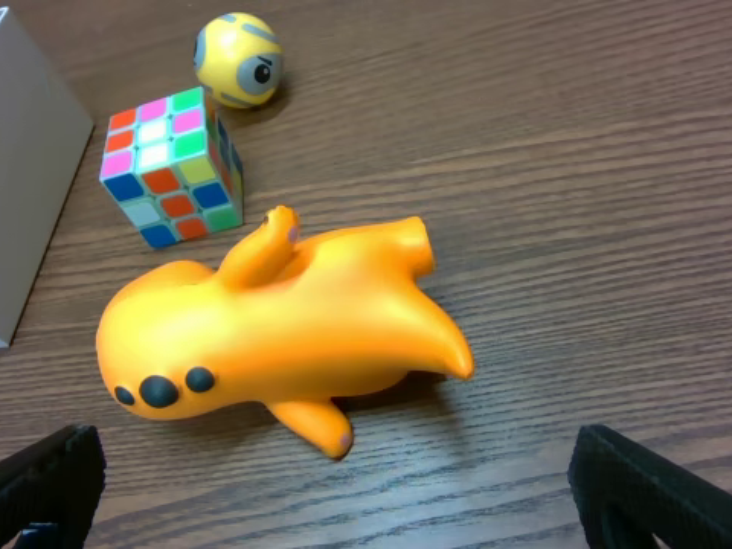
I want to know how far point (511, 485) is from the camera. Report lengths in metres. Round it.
About 0.18 metres.
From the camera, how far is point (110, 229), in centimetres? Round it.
That's 29 centimetres.
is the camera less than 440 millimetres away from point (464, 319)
Yes.
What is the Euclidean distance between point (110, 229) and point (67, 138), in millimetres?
Roughly 90 millimetres in a straight line.
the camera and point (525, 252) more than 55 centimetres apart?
No.
